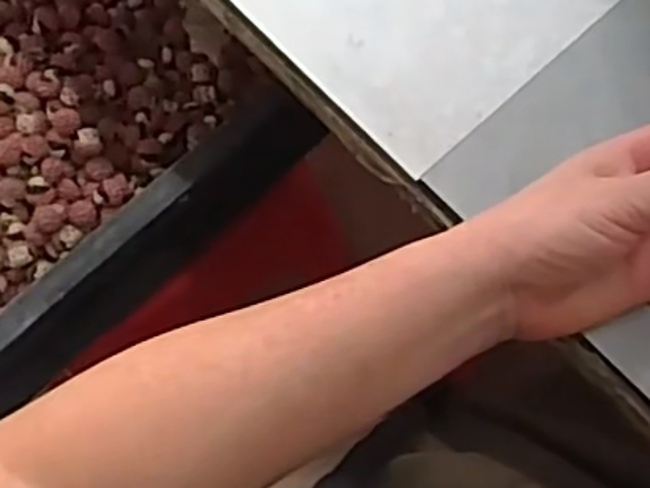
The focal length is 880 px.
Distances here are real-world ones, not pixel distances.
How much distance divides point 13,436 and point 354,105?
208 millimetres

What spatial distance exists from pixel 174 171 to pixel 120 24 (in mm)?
191

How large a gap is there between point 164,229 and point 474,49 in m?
0.357

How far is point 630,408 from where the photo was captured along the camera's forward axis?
0.387 meters

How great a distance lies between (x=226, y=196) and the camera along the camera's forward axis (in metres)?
0.717

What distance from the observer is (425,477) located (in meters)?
0.503

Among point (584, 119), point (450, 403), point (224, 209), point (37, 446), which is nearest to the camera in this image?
point (37, 446)

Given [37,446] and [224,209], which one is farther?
[224,209]

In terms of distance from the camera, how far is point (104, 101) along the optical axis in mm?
708

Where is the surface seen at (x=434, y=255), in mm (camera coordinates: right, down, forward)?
(44, 4, 353)

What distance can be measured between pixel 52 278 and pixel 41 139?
0.138 metres

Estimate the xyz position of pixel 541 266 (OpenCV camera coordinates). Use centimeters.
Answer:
(8.5, 0.9, 33.9)

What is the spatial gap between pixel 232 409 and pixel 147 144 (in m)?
0.403

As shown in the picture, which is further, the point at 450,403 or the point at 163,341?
the point at 450,403

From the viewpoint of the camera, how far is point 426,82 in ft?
1.407

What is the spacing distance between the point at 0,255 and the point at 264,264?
194 mm

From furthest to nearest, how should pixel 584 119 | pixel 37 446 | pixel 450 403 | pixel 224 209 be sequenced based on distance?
pixel 224 209, pixel 450 403, pixel 584 119, pixel 37 446

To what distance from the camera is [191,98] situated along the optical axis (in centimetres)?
73.4

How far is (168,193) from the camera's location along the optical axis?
24.26 inches

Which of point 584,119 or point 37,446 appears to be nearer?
point 37,446

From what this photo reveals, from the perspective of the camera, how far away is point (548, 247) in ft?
1.106

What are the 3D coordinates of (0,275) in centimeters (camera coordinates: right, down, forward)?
(-23.7, 2.3, 68.9)

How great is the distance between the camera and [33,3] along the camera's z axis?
0.758 metres
